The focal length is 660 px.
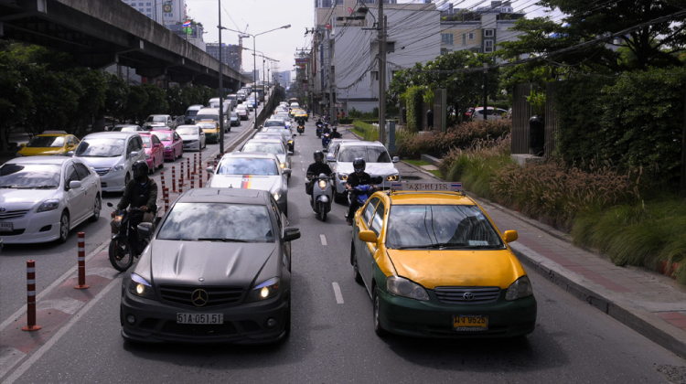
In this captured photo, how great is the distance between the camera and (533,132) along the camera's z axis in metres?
18.5

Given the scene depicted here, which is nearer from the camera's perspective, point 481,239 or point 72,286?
point 481,239

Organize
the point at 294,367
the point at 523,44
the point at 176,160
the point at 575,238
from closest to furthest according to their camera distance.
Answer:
the point at 294,367 → the point at 575,238 → the point at 523,44 → the point at 176,160

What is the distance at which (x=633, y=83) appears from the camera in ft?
41.9

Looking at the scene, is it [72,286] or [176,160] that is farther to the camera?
[176,160]

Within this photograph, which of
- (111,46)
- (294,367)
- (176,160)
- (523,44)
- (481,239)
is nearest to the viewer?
(294,367)

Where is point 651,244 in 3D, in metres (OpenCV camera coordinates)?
(4.73, 0.81, 10.16)

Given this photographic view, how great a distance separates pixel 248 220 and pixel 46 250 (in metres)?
5.86

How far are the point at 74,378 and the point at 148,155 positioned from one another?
2073cm

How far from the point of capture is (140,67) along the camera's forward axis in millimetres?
67562

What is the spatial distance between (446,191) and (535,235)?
15.6 ft

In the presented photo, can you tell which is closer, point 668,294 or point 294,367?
point 294,367

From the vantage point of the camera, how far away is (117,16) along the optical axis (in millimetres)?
39594

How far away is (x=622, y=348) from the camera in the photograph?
7168 millimetres

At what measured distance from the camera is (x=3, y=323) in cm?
784

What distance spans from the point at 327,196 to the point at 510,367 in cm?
979

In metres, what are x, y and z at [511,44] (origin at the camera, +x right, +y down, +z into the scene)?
(5.01, -4.39, 19.67)

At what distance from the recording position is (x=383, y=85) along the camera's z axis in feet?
99.7

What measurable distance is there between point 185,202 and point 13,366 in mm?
2773

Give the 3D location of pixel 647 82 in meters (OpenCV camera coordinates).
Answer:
(5.68, -2.04, 12.38)

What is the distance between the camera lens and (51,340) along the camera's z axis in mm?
7172

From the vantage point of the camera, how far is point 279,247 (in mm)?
7676

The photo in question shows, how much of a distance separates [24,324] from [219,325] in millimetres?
2798
